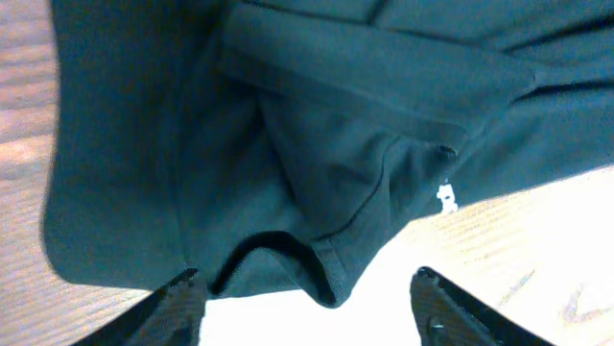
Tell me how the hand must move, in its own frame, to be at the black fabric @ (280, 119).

left: 0.016 meters, up: 0.020 meters, forward: 0.106 meters

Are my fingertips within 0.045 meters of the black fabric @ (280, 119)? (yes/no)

no

